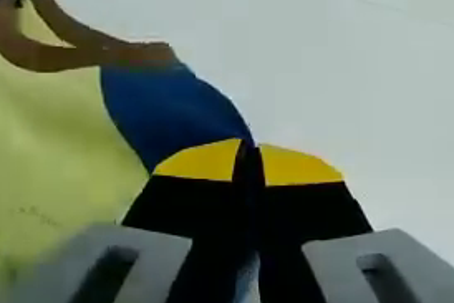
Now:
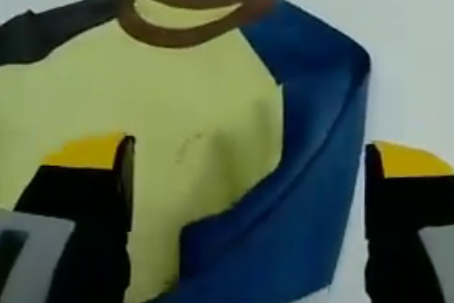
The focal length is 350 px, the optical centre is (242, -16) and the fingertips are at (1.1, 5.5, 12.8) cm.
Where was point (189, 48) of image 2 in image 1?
[38, 73]
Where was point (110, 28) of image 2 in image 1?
out of view
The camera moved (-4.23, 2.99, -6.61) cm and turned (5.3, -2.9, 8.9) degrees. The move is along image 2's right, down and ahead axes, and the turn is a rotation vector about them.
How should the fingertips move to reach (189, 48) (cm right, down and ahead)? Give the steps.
Same point in image 1: (38, 73)
Lens distortion: too large to triangulate
Depth by eye ≈ 25.2 cm
Right of the camera ≈ -3.8 cm
Down from the camera ≈ 4.8 cm
From the fingertips = (right, down, depth) - fingertips = (-3.8, 4.8, 25.2) - (1.1, 5.5, 12.8) = (-4.9, -0.7, 12.4) cm
Between the fingers? no
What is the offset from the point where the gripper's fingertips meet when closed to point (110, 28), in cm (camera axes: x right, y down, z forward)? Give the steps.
Same point in image 1: out of view, so can't triangulate
Depth by eye ≈ 28.8 cm
Right of the camera ≈ -11.5 cm
Down from the camera ≈ 3.9 cm
From the fingertips = (right, down, depth) - fingertips = (-11.5, 3.9, 28.8) - (1.1, 5.5, 12.8) = (-12.6, -1.6, 16.0) cm
Between the fingers? no
